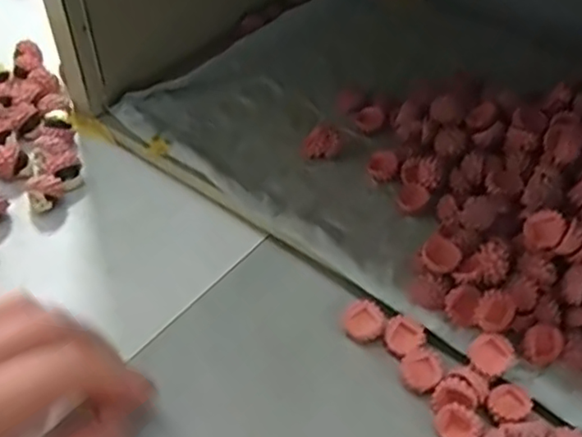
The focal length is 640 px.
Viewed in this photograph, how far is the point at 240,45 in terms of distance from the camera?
46.1 cm

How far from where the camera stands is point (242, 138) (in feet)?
1.32

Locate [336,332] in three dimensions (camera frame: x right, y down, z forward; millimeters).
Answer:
(24, 58, 326)

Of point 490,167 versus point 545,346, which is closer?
point 545,346

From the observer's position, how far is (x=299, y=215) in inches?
14.25

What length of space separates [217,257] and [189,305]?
3.3 cm

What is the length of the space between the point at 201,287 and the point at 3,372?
0.12 m

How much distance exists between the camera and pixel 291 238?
0.35 metres

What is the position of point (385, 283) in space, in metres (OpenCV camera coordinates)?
(0.049, 0.034, 0.330)

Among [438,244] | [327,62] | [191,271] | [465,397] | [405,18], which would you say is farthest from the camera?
[405,18]

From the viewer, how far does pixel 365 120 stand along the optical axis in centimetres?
41.4

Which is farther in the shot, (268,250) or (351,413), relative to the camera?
(268,250)

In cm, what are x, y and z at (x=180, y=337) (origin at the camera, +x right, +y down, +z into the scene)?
(-5.6, 6.0, 32.8)

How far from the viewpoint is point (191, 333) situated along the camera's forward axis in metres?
0.33

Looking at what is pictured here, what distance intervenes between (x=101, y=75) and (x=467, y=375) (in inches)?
11.54

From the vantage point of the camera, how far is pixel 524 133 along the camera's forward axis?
0.36 meters

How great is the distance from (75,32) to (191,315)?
0.603ft

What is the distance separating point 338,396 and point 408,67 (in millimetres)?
286

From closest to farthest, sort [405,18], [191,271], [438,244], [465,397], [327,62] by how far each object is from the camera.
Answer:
[465,397] < [438,244] < [191,271] < [327,62] < [405,18]

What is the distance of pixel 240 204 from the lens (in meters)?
0.37

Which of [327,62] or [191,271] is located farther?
[327,62]

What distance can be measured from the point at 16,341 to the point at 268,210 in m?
0.15

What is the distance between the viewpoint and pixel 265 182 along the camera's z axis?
377 mm
